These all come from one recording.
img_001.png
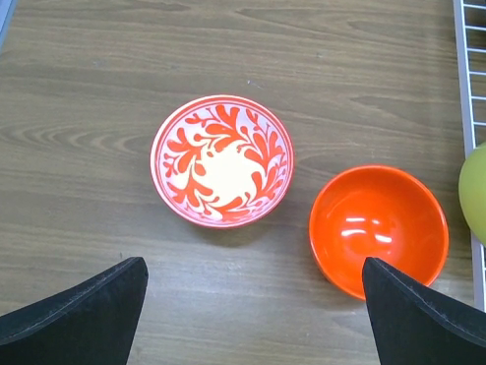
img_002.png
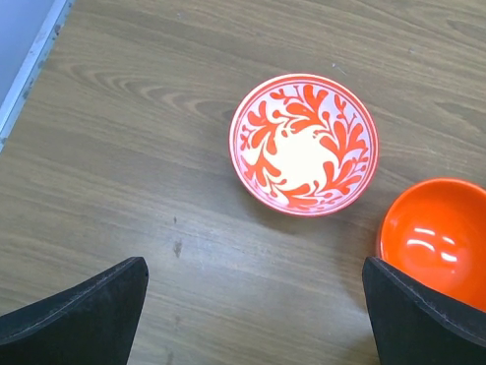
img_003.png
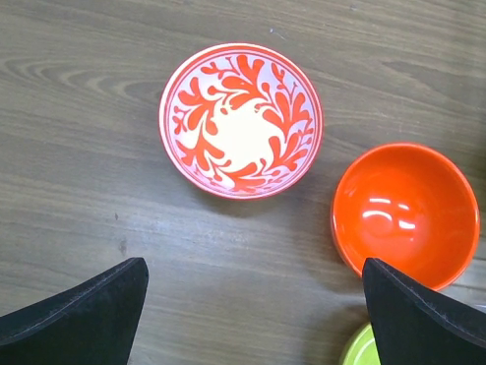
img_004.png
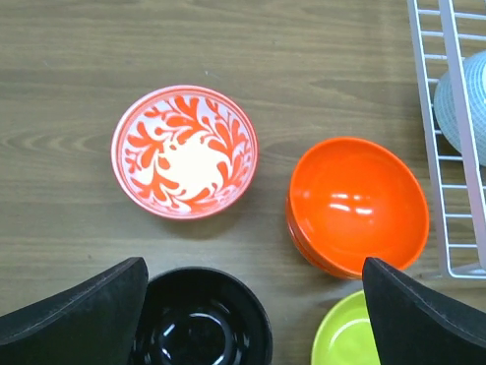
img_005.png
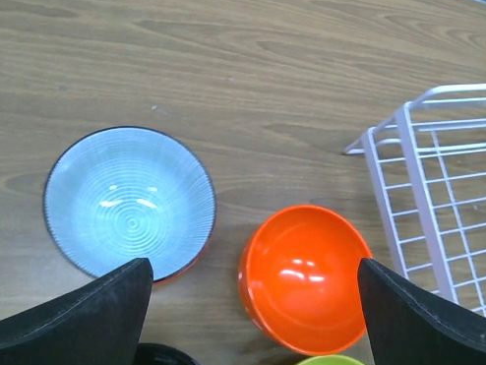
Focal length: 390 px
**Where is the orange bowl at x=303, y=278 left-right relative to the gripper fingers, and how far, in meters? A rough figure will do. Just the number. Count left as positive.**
-0.03

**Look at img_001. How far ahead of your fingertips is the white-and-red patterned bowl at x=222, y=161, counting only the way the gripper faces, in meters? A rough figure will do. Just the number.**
0.18

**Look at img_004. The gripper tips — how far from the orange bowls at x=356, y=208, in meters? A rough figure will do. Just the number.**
0.19

